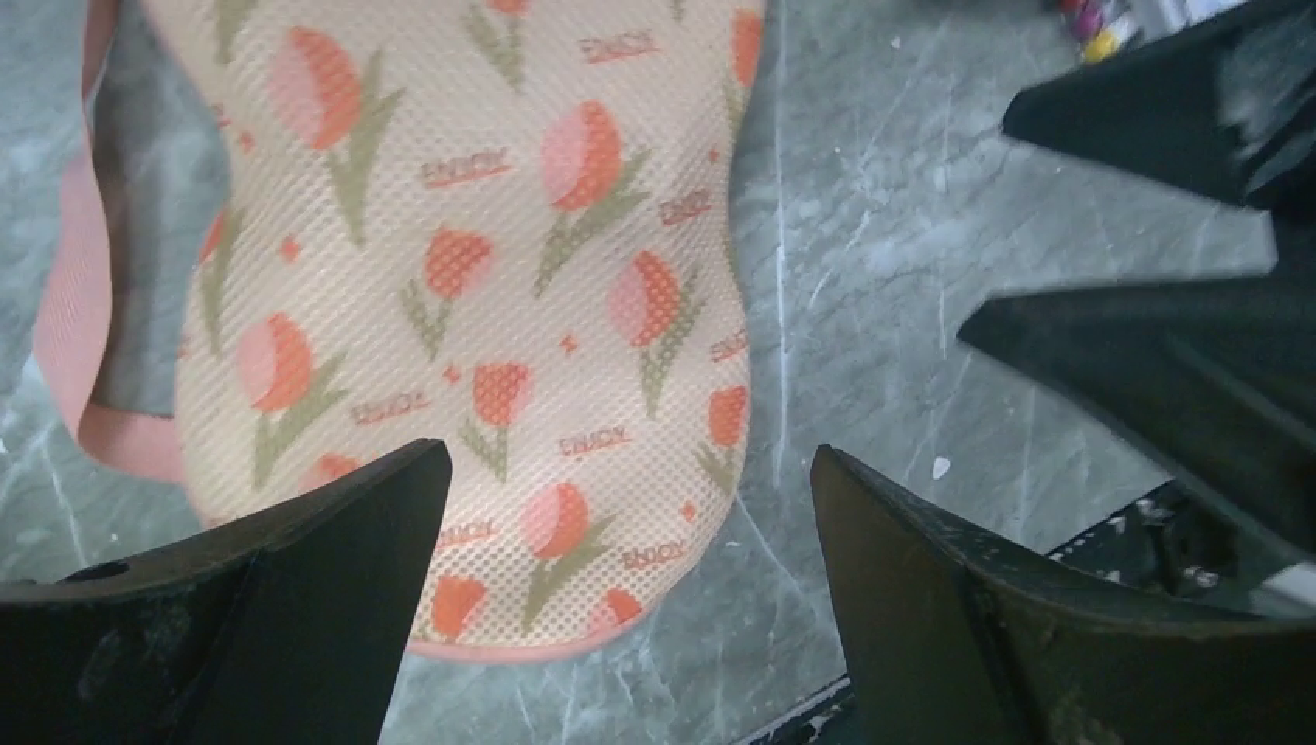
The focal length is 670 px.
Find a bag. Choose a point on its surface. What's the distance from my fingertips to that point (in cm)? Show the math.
Where the fingertips would meet: at (628, 455), depth: about 14.9 cm
Bag: at (480, 280), depth: about 19.0 cm
Ahead = object depth - fingertip depth = 19.0 - 14.9 = 4.1 cm
Right of the fingertips: about -4.4 cm
Down from the fingertips: about -4.5 cm
Distance = sqrt(ahead^2 + right^2 + down^2) = sqrt(4.1^2 + (-4.4)^2 + (-4.5)^2) = 7.5 cm
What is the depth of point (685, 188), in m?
0.200
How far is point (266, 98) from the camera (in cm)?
16.3
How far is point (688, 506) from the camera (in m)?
0.233
